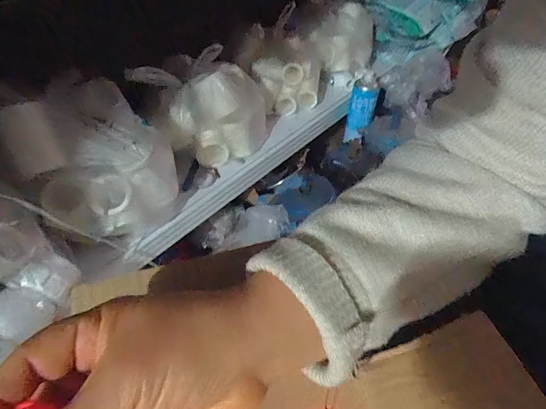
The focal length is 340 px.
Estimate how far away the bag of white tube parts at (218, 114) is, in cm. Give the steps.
Edges: (197, 75), (249, 156)
Physical size ≈ 19.5 cm
Apparent size = sqrt((249 - 197)^2 + (156 - 75)^2) = 96 px
Distance = focal length * physical size / apparent size = 340 * 19.5 / 96 = 69.1 cm
